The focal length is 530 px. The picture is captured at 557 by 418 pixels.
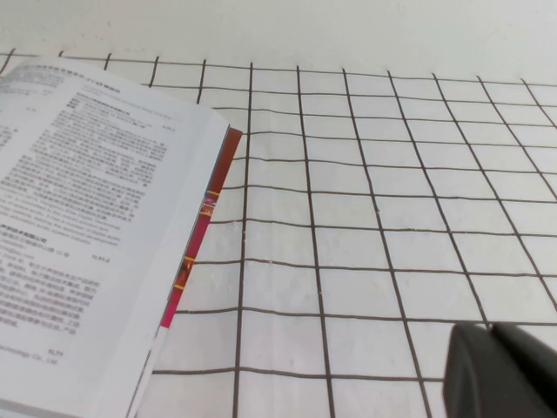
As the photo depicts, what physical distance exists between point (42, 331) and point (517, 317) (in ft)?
0.878

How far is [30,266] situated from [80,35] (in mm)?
332

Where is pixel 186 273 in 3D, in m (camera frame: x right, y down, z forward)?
(-0.054, 0.032, 0.316)

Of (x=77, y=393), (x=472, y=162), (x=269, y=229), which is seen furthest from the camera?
(x=472, y=162)

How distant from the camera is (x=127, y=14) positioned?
541mm

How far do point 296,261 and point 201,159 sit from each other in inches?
4.95

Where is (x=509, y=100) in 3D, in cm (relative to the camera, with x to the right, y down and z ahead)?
(23.5, -12.1, 53.8)

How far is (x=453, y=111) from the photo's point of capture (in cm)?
51.2

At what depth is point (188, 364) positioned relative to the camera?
27.5 cm

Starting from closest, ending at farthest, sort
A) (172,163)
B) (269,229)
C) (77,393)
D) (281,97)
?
1. (77,393)
2. (269,229)
3. (172,163)
4. (281,97)

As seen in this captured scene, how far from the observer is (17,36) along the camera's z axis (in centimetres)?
55.3

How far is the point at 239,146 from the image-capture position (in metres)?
0.436

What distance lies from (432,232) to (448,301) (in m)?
0.064

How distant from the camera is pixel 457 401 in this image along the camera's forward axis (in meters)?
0.109

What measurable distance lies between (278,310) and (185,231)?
0.278 feet

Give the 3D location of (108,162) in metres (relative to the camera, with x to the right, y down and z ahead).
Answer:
(-0.125, -0.043, 0.393)

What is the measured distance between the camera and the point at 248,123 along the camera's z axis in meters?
0.467

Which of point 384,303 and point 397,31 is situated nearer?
point 384,303

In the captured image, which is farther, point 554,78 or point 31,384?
point 554,78

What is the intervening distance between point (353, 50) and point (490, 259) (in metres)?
0.298

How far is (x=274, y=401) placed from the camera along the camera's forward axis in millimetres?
263

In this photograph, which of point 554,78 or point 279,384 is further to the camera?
point 554,78

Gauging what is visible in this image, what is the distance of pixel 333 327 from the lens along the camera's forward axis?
0.301 m
